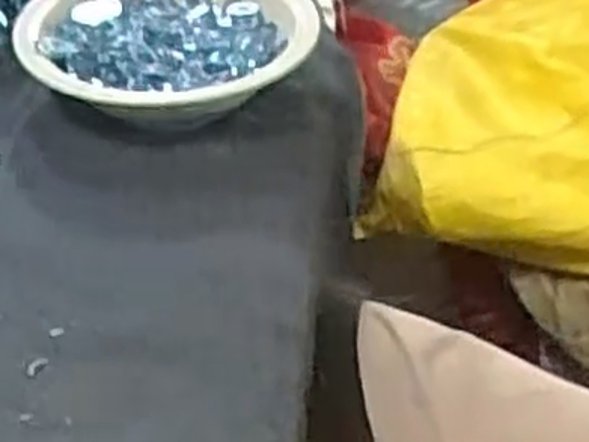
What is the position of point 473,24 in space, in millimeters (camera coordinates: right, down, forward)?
(159, -174, 918)

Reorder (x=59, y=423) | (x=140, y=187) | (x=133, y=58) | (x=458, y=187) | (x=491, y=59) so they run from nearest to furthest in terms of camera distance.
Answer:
(x=59, y=423), (x=140, y=187), (x=133, y=58), (x=458, y=187), (x=491, y=59)

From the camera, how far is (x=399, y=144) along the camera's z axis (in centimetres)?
79.9

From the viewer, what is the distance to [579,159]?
0.76 metres

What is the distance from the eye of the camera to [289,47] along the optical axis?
562mm

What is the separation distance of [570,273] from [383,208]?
14.5 centimetres

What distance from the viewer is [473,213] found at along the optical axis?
2.430 feet

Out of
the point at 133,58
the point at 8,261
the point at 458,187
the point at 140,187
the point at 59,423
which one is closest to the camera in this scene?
the point at 59,423

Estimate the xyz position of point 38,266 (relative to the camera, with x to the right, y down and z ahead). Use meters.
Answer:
(-0.120, 0.021, 0.473)

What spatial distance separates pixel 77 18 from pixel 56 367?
0.26 metres

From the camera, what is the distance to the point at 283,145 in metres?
0.58

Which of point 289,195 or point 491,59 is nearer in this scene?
point 289,195

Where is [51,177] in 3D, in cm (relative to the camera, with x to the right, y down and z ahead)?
(-12.8, -2.3, 53.1)

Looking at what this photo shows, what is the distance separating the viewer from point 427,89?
85.4cm

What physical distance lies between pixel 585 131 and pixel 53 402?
19.32 inches

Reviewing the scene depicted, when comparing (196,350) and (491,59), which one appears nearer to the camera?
(196,350)

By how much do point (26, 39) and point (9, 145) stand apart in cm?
6.2

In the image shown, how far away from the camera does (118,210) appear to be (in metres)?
0.51

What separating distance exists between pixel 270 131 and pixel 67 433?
0.808ft

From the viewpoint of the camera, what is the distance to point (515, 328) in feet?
2.92

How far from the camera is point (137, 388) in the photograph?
1.360 ft

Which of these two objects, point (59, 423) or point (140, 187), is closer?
point (59, 423)

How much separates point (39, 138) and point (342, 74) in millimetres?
205
